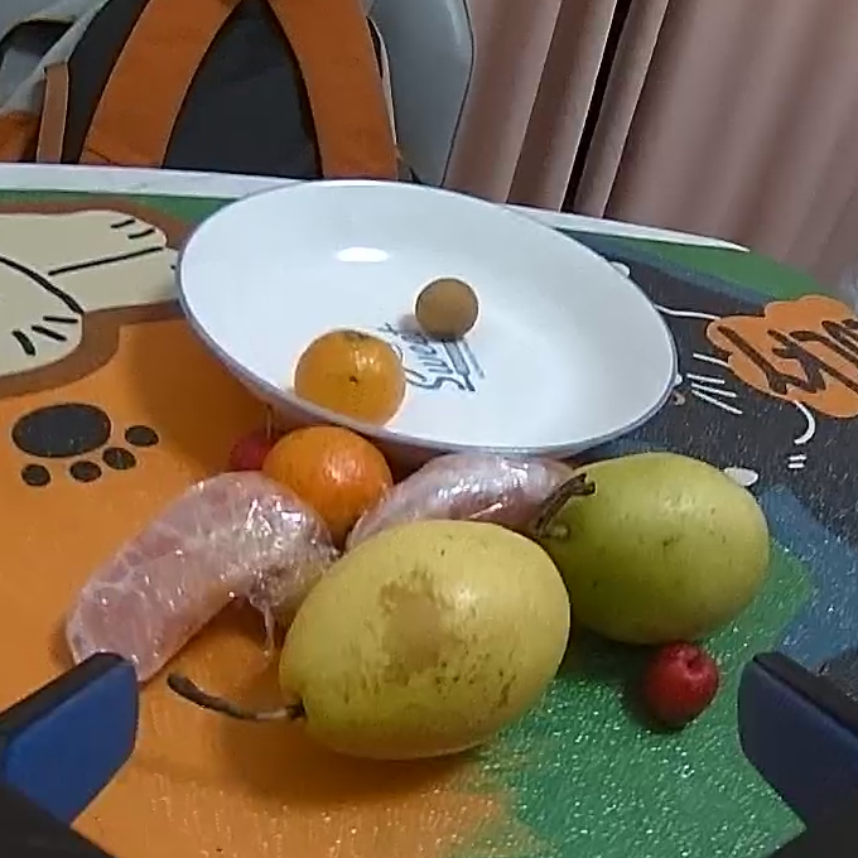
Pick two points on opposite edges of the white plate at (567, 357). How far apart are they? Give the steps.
Real size ≈ 20.1 cm
Edges: (183, 252), (669, 391)
Size in pixels = √((669 - 183)² + (391 - 252)²) = 505 px
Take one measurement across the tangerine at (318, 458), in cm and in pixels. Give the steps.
Real size ≈ 3.5 cm
Edges: (290, 431), (369, 508)
Size in pixels = √((369 - 290)² + (508 - 431)²) = 110 px
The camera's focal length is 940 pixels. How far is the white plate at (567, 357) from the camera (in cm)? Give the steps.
Distance from the camera = focal length · real size / size in pixels = 940 · 20.1 / 505 = 37.4 cm
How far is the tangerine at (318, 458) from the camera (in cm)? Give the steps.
Distance from the camera = focal length · real size / size in pixels = 940 · 3.5 / 110 = 29.9 cm
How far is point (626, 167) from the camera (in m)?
1.72
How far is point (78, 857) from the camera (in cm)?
6.7
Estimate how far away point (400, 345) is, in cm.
40.2
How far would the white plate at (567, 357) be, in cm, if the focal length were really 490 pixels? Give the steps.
Distance from the camera = focal length · real size / size in pixels = 490 · 20.1 / 505 = 19.5 cm
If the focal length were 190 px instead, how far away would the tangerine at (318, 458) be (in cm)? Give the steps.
Distance from the camera = focal length · real size / size in pixels = 190 · 3.5 / 110 = 6.0 cm
